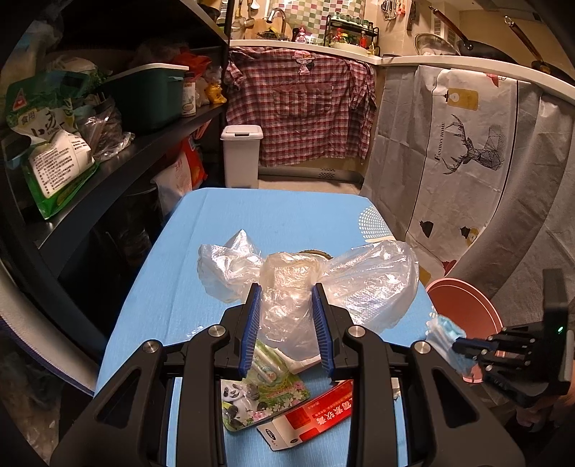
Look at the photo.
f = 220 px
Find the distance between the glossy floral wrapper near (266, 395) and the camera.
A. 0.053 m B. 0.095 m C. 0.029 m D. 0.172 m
D
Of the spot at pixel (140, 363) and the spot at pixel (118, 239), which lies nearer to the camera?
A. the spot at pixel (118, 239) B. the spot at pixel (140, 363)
B
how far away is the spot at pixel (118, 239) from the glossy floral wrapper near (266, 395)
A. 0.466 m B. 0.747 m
A
